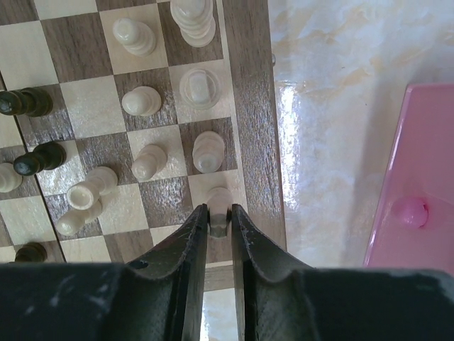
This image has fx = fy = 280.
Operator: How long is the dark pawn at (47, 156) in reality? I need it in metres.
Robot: 0.027
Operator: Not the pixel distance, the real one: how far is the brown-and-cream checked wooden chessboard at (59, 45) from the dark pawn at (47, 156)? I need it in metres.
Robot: 0.058
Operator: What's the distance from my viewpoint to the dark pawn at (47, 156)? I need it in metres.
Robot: 0.146
